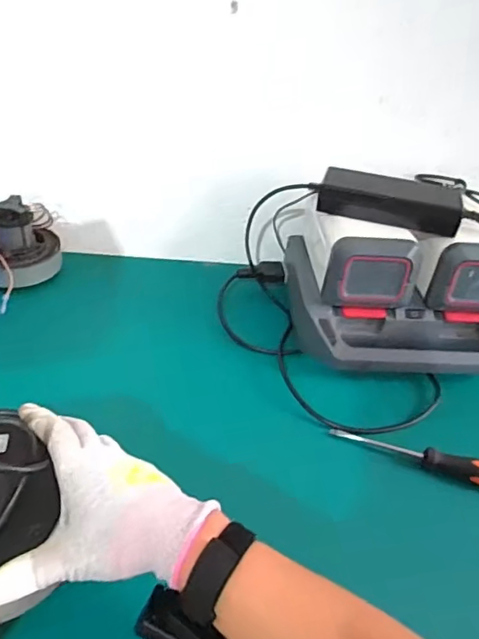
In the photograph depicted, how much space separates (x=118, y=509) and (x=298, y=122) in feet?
2.709

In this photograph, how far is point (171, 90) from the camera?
0.903m

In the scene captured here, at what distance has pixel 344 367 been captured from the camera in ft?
2.167

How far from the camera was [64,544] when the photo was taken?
35.6 centimetres

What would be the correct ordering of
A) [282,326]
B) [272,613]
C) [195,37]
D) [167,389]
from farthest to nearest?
[195,37] → [282,326] → [167,389] → [272,613]

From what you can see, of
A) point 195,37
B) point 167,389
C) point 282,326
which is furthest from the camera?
point 195,37

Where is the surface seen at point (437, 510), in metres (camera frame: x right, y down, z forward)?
(0.349, 0.336, 0.943)

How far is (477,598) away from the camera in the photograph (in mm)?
904

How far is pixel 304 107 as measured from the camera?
989 mm

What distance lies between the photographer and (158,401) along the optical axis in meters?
0.635

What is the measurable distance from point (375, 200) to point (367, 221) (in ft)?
0.089

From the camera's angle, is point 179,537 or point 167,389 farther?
point 167,389

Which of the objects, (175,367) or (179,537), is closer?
(179,537)

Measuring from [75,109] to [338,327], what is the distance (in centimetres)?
55.9

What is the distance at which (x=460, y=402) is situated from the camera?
0.904m

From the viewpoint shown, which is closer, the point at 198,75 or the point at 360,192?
the point at 360,192

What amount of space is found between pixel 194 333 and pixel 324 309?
17.1 centimetres

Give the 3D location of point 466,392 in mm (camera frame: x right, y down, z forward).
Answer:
(380, 121, 893)

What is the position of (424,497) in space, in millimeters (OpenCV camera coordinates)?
(329, 318, 953)

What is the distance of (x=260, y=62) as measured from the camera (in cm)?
94.5

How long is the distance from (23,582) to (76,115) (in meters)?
0.728

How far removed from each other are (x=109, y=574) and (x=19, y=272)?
490 mm

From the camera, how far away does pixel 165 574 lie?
13.76 inches
